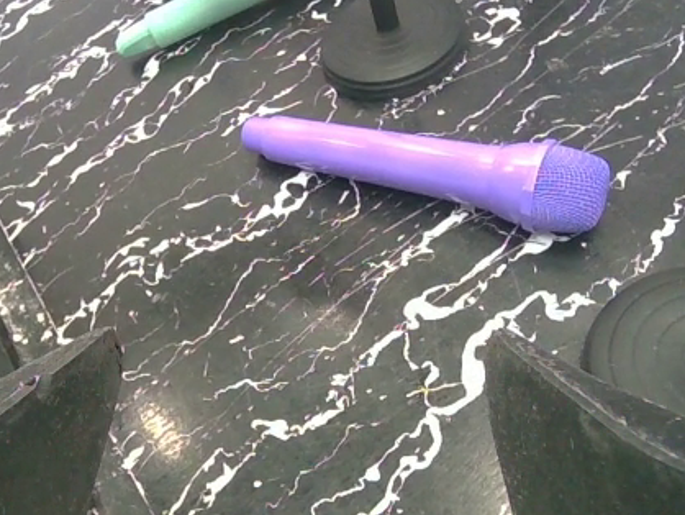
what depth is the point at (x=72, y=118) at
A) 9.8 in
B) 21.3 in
B
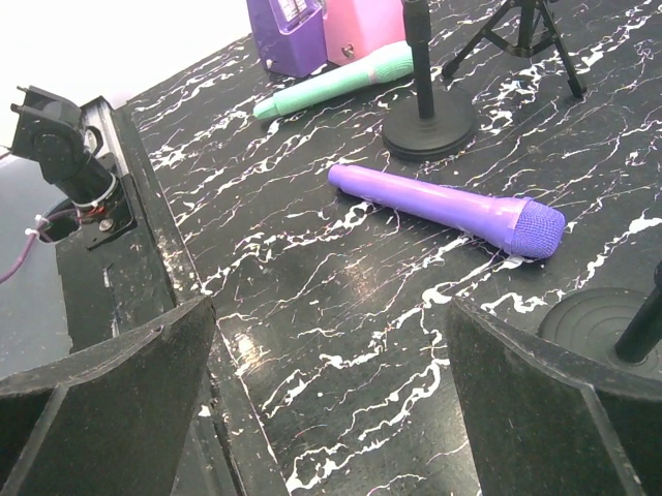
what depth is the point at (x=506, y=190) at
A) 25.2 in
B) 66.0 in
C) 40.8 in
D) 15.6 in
D
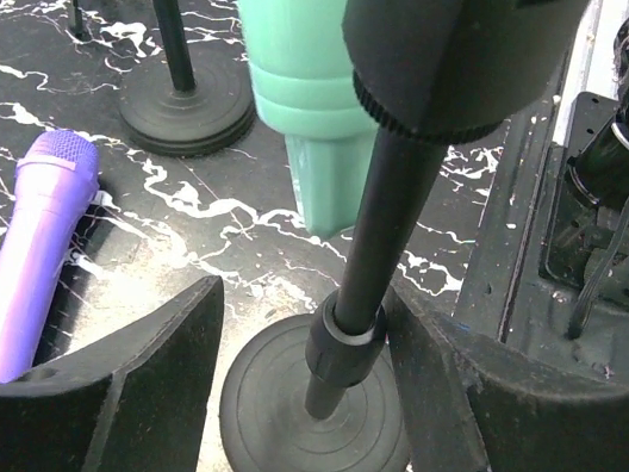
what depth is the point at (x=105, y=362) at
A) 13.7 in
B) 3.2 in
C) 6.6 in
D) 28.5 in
B
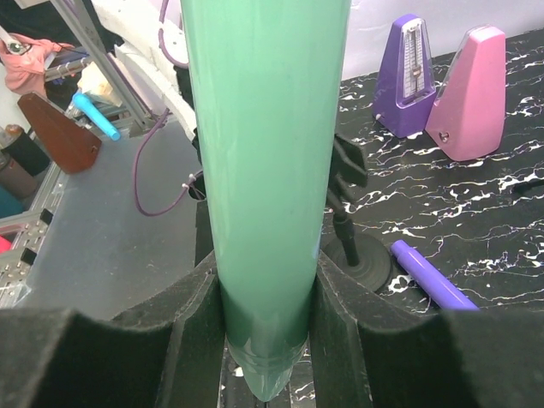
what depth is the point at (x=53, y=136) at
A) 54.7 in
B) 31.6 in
B
